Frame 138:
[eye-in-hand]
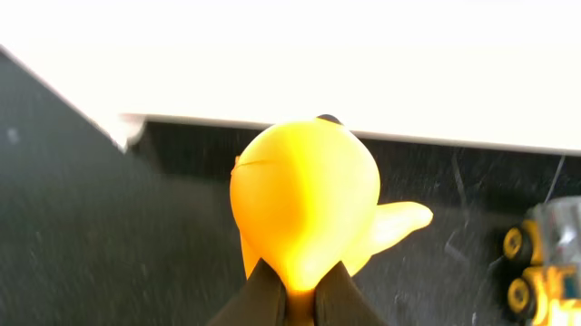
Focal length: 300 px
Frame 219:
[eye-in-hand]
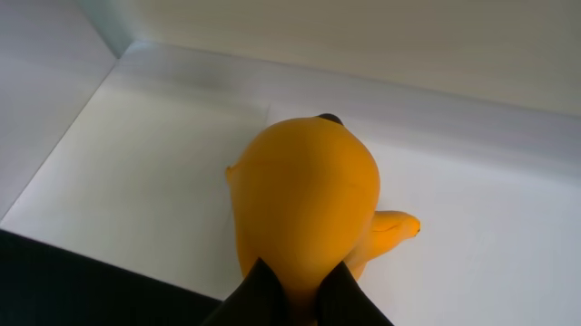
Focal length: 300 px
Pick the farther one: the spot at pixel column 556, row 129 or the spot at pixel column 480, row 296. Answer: The spot at pixel column 556, row 129.
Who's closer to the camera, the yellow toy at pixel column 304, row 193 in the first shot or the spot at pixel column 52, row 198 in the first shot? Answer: The yellow toy at pixel column 304, row 193 in the first shot.
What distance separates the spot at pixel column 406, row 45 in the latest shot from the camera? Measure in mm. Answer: 220 millimetres.
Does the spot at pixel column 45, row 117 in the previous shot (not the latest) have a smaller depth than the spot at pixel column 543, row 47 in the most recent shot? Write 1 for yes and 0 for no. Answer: 0
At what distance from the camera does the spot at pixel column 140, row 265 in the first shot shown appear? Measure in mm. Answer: 296 millimetres.
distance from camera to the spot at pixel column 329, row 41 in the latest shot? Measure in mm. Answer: 238 millimetres.
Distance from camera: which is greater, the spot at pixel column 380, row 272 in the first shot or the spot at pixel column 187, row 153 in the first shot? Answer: The spot at pixel column 187, row 153 in the first shot.
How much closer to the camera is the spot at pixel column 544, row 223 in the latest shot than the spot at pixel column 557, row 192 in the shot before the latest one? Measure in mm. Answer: 97 millimetres.
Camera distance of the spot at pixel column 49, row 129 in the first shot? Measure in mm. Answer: 398 millimetres.
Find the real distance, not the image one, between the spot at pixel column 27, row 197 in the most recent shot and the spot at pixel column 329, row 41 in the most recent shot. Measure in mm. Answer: 265 millimetres.
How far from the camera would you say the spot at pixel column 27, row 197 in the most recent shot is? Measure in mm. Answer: 223 millimetres.
